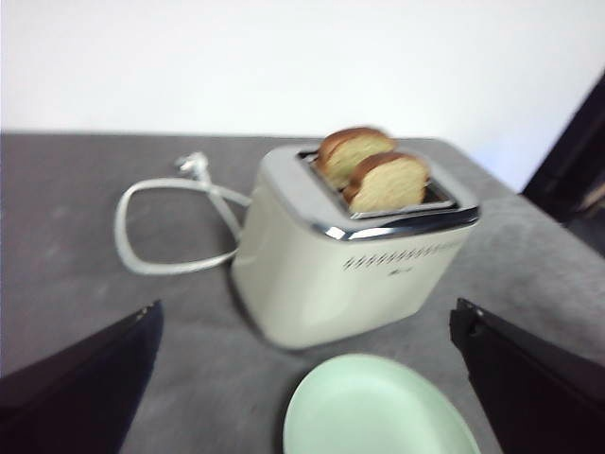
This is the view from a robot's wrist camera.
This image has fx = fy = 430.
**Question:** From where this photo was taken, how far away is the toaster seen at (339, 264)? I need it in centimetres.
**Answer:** ~40.1 cm

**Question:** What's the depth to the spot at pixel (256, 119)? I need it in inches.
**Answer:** ~33.6 in

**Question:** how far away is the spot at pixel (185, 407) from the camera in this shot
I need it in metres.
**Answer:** ~0.401 m

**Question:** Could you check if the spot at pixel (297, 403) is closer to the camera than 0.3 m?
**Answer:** No

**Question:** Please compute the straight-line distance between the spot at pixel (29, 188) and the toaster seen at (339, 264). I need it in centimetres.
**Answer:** ~43.6 cm

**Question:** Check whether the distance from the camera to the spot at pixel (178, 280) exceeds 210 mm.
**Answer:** Yes

